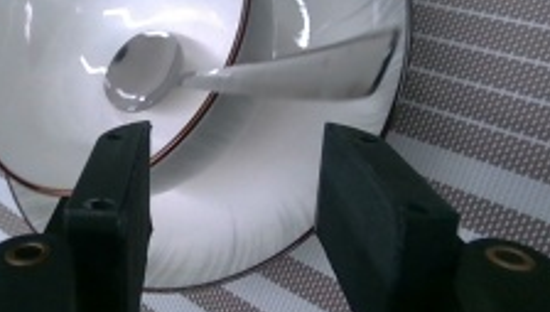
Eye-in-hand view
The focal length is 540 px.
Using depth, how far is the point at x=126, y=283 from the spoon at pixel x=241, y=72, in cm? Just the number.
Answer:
8.5
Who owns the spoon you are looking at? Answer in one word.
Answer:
Unknown
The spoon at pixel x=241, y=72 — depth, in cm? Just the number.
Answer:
14.7
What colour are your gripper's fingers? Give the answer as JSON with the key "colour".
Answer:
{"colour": "black"}
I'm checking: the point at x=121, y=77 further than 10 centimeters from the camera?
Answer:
Yes.
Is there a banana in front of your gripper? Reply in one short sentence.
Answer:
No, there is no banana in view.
